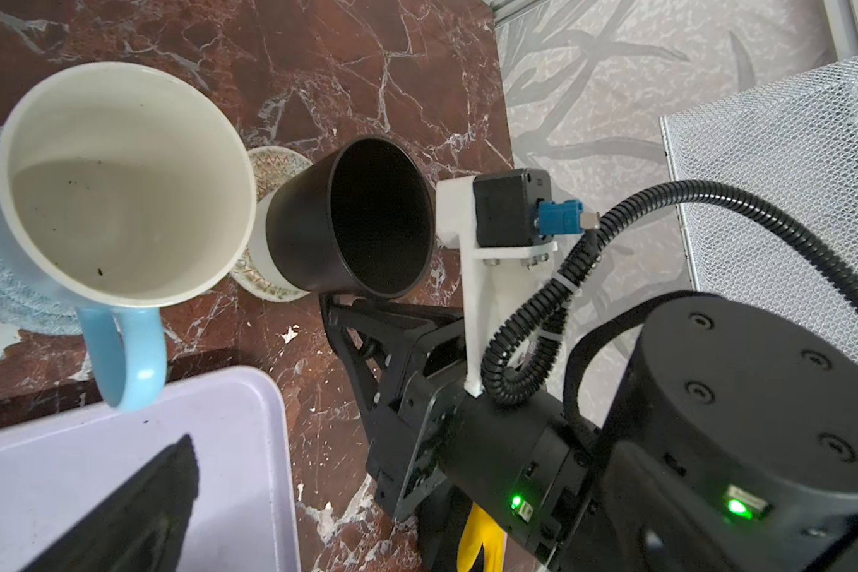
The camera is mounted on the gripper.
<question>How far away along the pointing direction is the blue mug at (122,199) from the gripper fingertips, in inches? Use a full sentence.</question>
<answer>Along the gripper's pointing direction, the blue mug at (122,199) lies ahead of the fingertips by 6.3 inches.</answer>
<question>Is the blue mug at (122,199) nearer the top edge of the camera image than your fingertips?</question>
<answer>Yes.</answer>
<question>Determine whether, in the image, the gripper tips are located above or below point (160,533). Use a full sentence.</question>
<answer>In the image, the gripper tips are above point (160,533).</answer>
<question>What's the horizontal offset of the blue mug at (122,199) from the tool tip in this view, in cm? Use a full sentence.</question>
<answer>Lining my fingers up with the blue mug at (122,199) takes a sideways move of 15.4 centimeters left.</answer>
